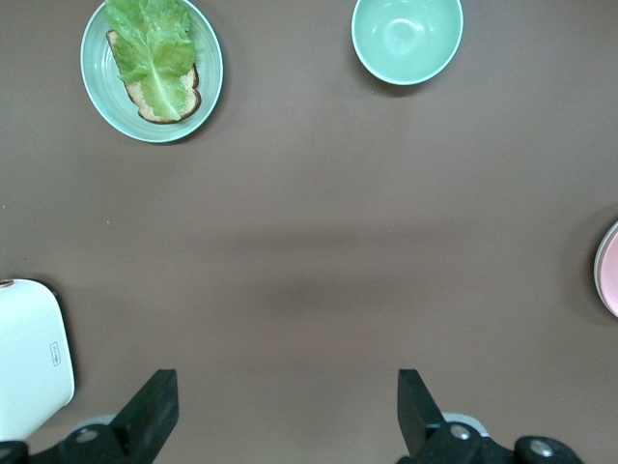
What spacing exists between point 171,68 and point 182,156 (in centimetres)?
11.9

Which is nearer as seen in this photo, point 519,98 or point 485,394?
point 519,98

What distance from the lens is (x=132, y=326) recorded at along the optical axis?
24.23 inches

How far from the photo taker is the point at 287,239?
567 millimetres

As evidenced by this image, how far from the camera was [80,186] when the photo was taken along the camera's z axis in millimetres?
568

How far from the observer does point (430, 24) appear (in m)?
0.472

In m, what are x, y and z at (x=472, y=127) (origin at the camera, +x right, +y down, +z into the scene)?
(0.223, -0.151, 0.517)

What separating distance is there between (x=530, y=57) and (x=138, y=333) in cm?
71.3

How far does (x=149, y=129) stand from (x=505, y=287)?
0.576 meters

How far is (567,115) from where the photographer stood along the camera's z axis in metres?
0.506

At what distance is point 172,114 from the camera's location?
0.506 m

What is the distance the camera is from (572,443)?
613 millimetres

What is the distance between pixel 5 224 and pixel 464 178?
0.711 metres

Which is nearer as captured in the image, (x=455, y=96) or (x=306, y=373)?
(x=455, y=96)

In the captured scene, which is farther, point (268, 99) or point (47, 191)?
point (47, 191)

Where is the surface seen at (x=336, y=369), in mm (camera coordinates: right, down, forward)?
(40, 218, 610)

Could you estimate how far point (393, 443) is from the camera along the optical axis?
2.081 ft

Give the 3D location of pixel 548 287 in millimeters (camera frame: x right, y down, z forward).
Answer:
(357, 78, 560)

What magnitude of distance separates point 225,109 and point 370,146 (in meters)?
0.212

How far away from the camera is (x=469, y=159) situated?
0.526 metres

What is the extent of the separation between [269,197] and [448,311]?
1.066ft

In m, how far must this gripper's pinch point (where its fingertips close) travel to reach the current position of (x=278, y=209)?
0.408

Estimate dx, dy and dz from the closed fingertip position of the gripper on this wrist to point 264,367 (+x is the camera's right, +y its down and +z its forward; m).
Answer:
(-0.069, 0.155, 0.453)

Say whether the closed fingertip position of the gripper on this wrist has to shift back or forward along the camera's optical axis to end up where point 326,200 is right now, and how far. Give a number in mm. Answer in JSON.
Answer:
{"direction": "forward", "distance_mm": 386}

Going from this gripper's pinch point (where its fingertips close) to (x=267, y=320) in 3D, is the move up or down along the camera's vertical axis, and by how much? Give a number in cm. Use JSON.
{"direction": "down", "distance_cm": 7.2}
